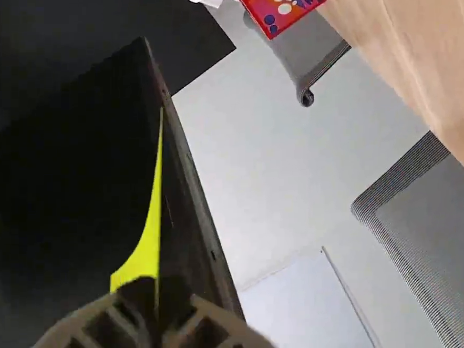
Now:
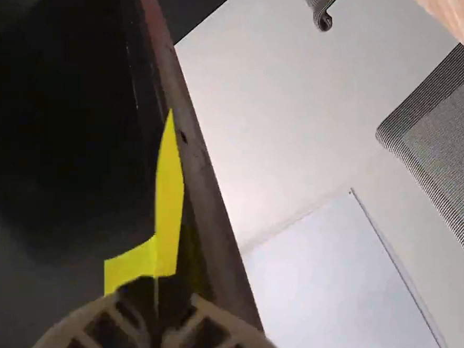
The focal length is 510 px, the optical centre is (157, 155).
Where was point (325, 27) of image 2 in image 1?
[307, 102]
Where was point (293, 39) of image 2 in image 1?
[277, 111]
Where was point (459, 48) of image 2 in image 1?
[429, 135]
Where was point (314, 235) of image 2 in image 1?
[285, 290]
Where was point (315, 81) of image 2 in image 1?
[291, 143]
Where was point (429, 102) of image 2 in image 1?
[401, 181]
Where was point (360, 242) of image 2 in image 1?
[330, 300]
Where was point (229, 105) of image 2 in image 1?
[209, 162]
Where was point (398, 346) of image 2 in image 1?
out of view
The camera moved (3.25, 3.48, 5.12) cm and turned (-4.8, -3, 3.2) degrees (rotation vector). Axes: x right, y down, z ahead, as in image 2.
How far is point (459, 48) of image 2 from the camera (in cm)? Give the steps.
In image 1: (429, 135)
Lens distortion: too large to triangulate
Estimated depth ~ 77.6 cm
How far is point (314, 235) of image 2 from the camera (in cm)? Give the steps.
In image 1: (285, 290)
Lens distortion: small
Without the rotation = (285, 290) rotated by (4.8, 3, -3.2) degrees = (317, 239)
Shift in y = 239 - 235 = 4 px, too small to triangulate
Estimated depth ~ 270.2 cm
